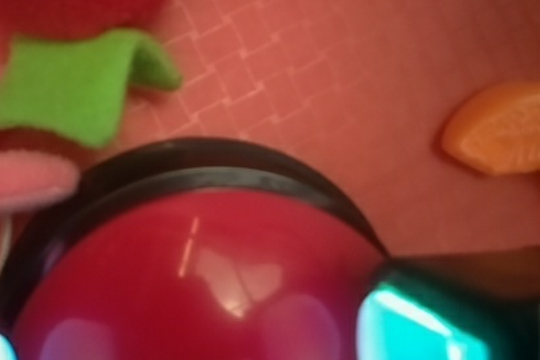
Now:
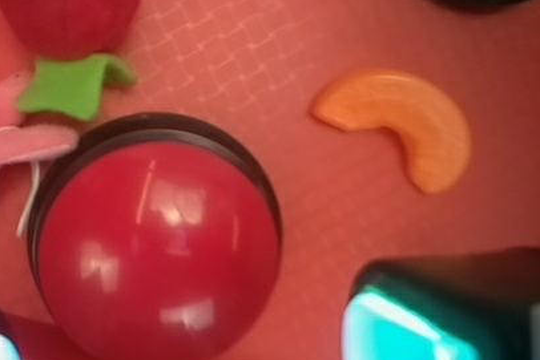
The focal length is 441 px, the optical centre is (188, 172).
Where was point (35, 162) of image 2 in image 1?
[4, 215]
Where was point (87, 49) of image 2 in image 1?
[101, 23]
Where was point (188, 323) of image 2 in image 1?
out of view
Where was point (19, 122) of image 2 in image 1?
out of view
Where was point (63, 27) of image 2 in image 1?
out of view
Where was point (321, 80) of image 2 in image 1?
[450, 97]
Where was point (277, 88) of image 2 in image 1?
[388, 106]
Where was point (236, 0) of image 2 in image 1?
out of view
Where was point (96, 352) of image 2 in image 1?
out of view
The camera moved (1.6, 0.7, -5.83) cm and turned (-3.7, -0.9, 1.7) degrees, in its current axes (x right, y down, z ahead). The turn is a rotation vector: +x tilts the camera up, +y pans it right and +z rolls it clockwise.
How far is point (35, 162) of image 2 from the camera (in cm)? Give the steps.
In image 1: (4, 215)
Lens distortion: small
With the camera's turn undone = (4, 215) rotated by (3.7, 0.9, -1.7) degrees = (14, 191)
Disparity in y = 191 - 162 = 29 px
Pixels from centre = 191 - 172 = 19 px
Depth = (focal length * move down - pixels from centre * move ahead) / disparity = (441 * 0.7 - 19 * (-5.83)) / 29 = (308.7 - (-110.77)) / 29 = 419.47 / 29 = 14.5 cm
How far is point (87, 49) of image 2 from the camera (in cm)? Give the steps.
In image 1: (101, 23)
Lens distortion: small
With the camera's turn undone = (101, 23) rotated by (3.7, 0.9, -1.7) degrees = (101, -6)
Disparity in y = -6 - 49 = -55 px
Pixels from centre = -6 - 172 = -178 px
Depth = (focal length * move down - pixels from centre * move ahead) / disparity = (441 * 0.7 - (-178) * (-5.83)) / (-55) = (308.7 - 1037.74) / (-55) = -729.04 / (-55) = 13.3 cm
